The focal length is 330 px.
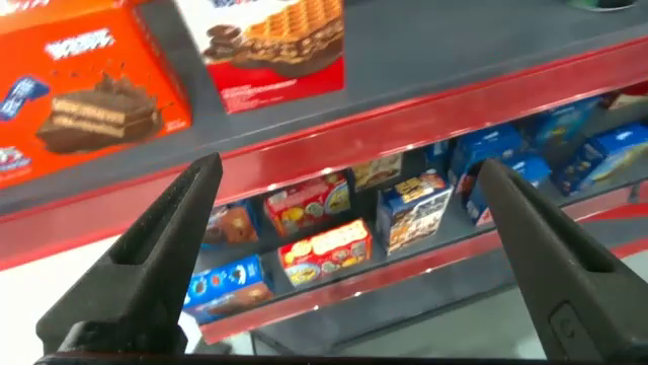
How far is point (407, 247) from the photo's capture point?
60.0 centimetres

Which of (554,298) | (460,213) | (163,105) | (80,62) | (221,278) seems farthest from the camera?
(460,213)

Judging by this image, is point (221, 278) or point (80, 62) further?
point (221, 278)

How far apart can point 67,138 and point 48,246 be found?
8.7 centimetres

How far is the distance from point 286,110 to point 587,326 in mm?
220

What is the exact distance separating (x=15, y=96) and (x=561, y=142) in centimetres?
81.8

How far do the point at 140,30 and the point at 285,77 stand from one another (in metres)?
0.093

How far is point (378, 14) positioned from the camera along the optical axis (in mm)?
313

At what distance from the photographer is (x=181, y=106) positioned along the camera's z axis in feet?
0.789

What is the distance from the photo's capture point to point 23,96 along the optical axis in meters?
0.197

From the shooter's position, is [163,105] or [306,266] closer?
[163,105]

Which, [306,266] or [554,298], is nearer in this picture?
[554,298]

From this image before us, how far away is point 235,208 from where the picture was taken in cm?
56.7

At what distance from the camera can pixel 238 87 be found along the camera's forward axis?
9.41 inches

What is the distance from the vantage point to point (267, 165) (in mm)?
255

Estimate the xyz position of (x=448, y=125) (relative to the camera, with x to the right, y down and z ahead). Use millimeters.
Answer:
(101, -50, 272)

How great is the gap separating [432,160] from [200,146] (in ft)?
1.667

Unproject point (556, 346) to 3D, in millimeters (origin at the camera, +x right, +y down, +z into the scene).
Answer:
(59, 41, 85)

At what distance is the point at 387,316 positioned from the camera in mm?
983

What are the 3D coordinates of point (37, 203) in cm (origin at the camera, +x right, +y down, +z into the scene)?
(-20.6, 1.2, 23.6)

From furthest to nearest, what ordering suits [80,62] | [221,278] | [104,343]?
[221,278] > [80,62] > [104,343]

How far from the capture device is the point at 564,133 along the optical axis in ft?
2.128

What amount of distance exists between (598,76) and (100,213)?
0.416 meters
